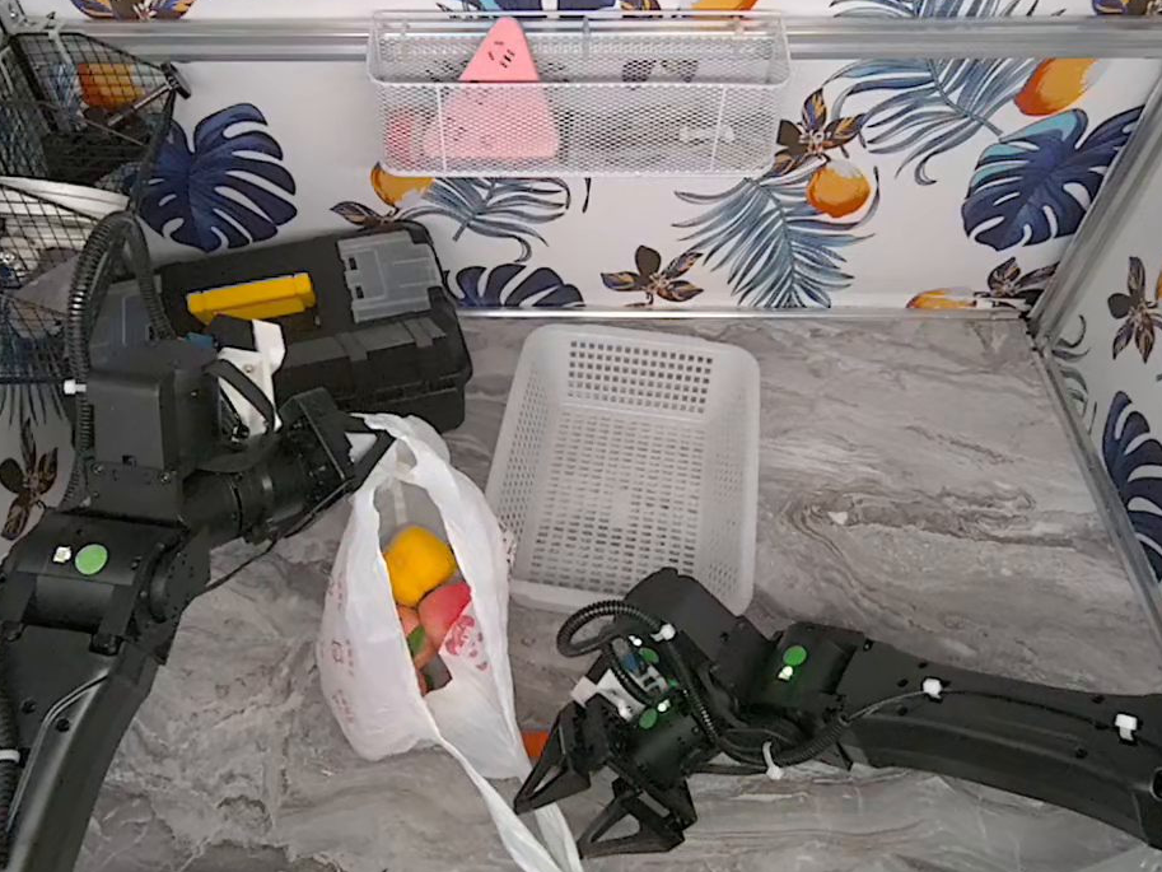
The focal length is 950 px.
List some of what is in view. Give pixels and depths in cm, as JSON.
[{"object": "black wire mesh basket", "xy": [3, 210], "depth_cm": 80.4}, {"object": "pink triangle card", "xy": [494, 116], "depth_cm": 88.3}]
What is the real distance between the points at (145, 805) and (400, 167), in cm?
63.8
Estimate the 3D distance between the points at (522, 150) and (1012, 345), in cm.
71.0
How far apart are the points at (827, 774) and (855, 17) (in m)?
0.731
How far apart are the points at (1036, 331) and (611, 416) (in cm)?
59.0
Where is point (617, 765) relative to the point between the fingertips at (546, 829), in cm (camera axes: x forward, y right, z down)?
-6.7, 4.9, -7.3
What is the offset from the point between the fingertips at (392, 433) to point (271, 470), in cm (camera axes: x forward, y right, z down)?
-11.4, -5.6, 2.1
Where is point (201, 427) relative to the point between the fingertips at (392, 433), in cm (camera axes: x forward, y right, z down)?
-17.3, -7.8, -0.5
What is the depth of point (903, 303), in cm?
127.3
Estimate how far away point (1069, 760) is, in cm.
48.0
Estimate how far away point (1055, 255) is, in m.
1.203
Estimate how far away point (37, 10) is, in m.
0.945
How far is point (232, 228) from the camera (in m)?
1.174
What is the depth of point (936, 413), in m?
1.147
